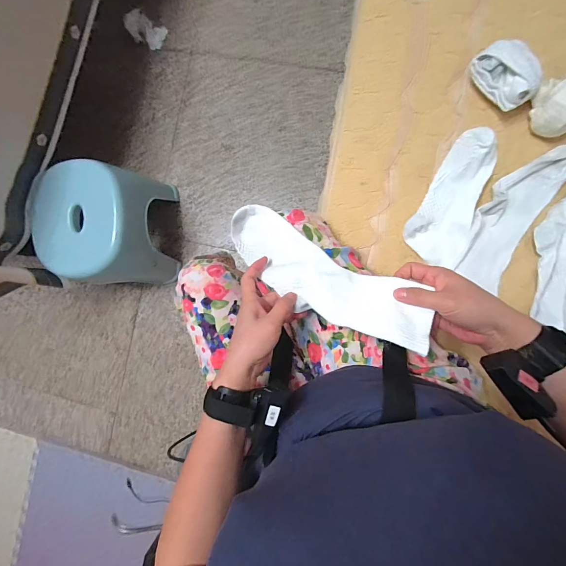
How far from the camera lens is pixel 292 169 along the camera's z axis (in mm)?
934

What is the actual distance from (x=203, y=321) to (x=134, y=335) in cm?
66.2

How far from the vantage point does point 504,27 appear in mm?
460

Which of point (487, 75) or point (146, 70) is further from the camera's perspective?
point (146, 70)

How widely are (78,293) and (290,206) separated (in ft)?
2.449

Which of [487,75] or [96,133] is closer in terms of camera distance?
[487,75]

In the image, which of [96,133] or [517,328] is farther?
[96,133]

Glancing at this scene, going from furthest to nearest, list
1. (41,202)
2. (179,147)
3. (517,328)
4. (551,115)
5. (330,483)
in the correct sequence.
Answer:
(179,147) → (41,202) → (551,115) → (517,328) → (330,483)

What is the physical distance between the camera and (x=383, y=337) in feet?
1.143

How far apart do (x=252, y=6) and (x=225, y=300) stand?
1018 mm

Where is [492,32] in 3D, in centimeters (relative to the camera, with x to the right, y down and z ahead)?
(31.9, -38.1, 46.4)

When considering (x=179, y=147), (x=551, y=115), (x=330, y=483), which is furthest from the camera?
(x=179, y=147)

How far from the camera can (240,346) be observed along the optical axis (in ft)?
1.171

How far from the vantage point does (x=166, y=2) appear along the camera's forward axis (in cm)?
100.4

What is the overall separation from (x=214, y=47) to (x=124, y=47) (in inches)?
11.53

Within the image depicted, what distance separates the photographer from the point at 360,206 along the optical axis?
0.507 m

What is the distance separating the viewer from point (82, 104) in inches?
37.56

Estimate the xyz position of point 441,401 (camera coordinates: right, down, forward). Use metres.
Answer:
(0.170, 0.127, 0.333)

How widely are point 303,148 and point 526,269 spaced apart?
67.8 centimetres

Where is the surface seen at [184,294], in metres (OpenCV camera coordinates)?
(-0.155, 0.018, 0.490)

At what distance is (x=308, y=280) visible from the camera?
1.334 ft

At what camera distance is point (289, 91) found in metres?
0.941

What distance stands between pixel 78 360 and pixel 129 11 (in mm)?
1126
